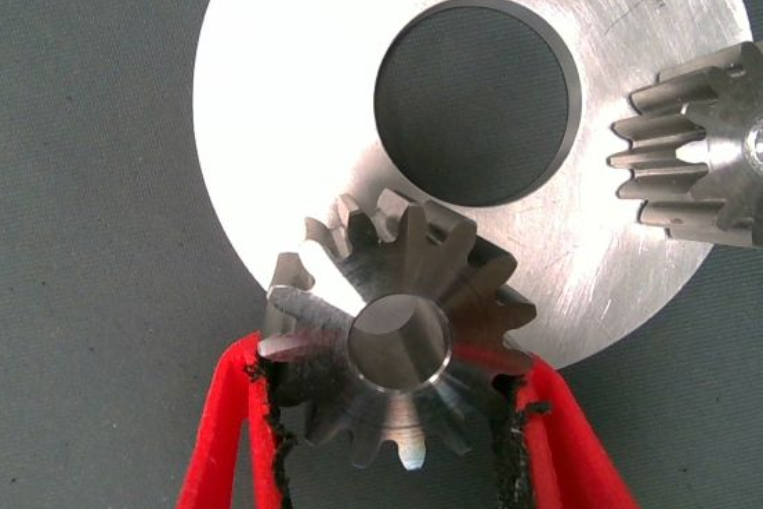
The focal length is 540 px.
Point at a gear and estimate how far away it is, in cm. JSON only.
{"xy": [390, 314], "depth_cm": 8.3}
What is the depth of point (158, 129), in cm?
13.4
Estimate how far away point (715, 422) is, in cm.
14.3
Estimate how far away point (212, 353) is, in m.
0.138
